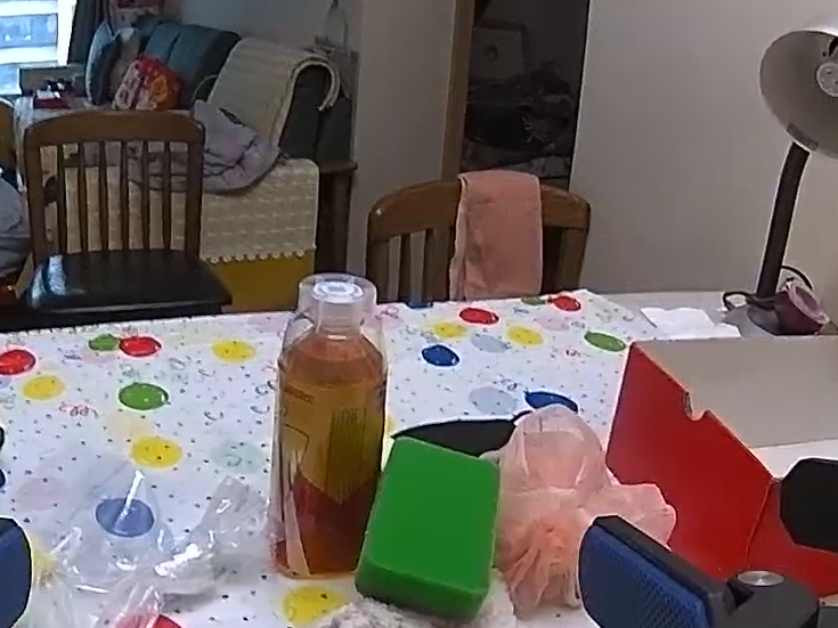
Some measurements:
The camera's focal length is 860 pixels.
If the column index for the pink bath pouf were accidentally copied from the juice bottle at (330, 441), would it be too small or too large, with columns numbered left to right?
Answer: Too small.
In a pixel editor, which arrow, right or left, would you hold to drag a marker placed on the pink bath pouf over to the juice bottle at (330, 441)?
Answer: Left.
